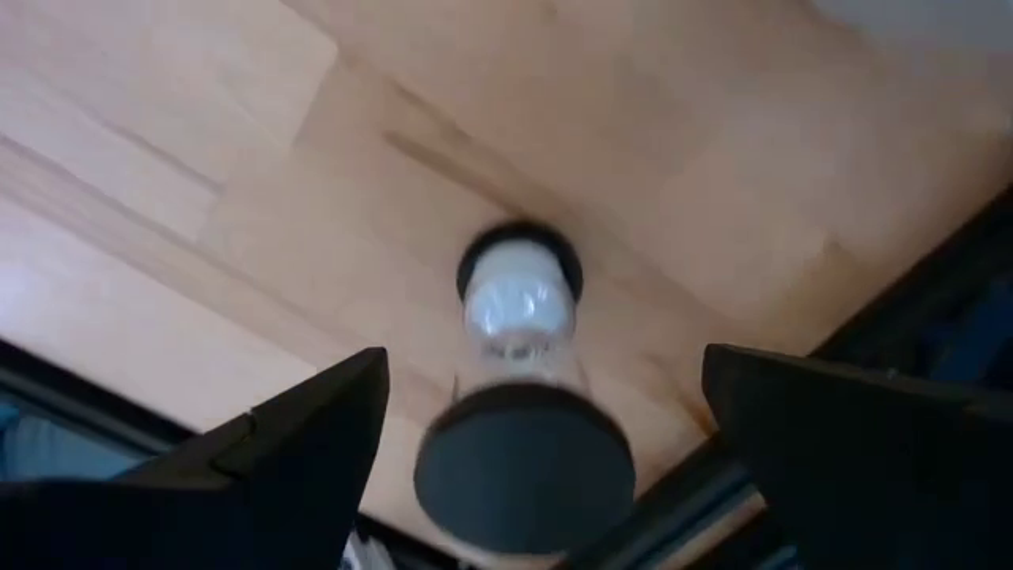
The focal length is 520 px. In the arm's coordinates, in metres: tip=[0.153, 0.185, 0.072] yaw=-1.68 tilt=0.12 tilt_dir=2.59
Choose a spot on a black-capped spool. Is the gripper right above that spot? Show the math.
Black-capped spool: at (521, 380)
Spot straight below the gripper: (553, 369)
Offset right in the image ≈ -0.006 m
Offset up in the image ≈ 0.000 m
Image right, in the arm's axes = (cos(yaw), sin(yaw)) = (cos(-1.68), sin(-1.68)) = (-0.109, -0.994)
Image up, in the arm's axes = (-sin(yaw), cos(yaw)) = (0.994, -0.109)
Move = offset right × image right + offset up × image up = -0.006 × (-0.109, -0.994) + 0.000 × (0.994, -0.109) = (0.001, 0.006) m
New position = tip + move = (0.153, 0.185) + (0.001, 0.006) = (0.154, 0.191) m
Length of the move = √(0.001² + 0.006²) = 0.006 m
Lined up (within 0.02 m)? 0.006 < 0.02, so yes
